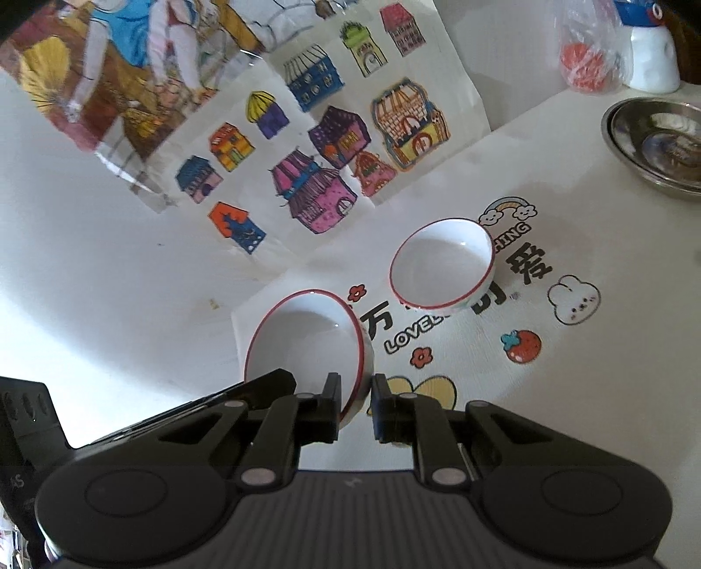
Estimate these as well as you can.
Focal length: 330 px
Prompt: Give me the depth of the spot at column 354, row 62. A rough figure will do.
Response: Roughly 0.28 m from the viewpoint.

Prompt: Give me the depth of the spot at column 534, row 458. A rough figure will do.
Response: Roughly 0.06 m from the viewpoint.

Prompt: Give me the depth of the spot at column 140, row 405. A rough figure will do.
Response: Roughly 0.58 m from the viewpoint.

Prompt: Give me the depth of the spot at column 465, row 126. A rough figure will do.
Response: Roughly 0.35 m from the viewpoint.

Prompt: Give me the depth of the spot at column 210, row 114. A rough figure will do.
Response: Roughly 0.28 m from the viewpoint.

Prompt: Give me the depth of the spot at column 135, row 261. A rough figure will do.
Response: Roughly 0.37 m from the viewpoint.

